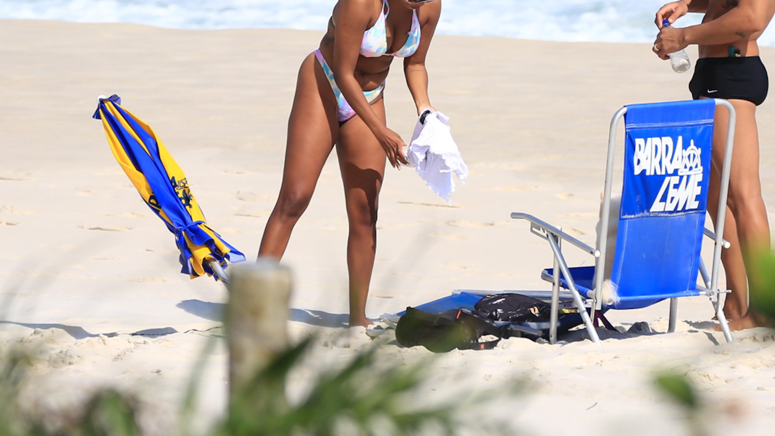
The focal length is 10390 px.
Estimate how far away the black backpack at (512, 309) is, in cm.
3631.0
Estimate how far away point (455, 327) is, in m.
35.908
